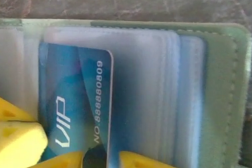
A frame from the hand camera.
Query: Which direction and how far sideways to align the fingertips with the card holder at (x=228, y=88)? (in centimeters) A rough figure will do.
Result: 4 cm to the right, approximately.
